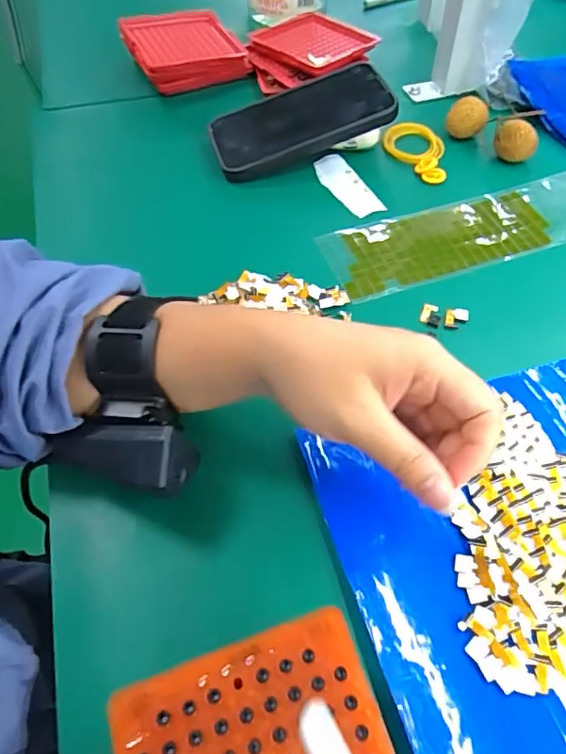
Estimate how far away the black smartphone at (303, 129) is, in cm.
47.2
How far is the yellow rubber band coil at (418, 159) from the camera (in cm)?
48.8
